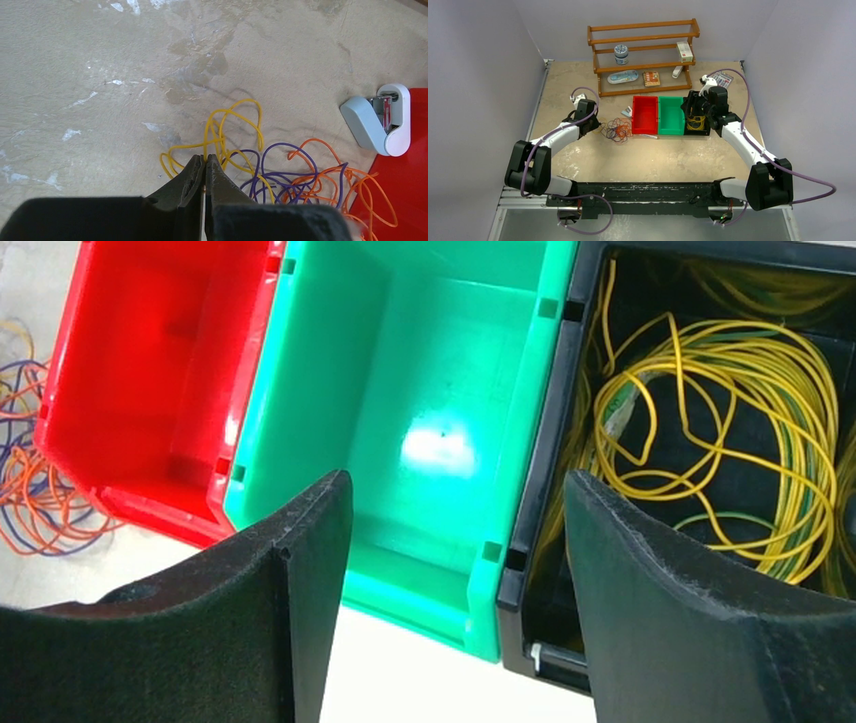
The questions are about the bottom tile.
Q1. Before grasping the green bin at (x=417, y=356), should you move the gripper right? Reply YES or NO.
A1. NO.

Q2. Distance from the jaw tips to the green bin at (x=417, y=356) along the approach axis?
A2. 13.7 cm forward.

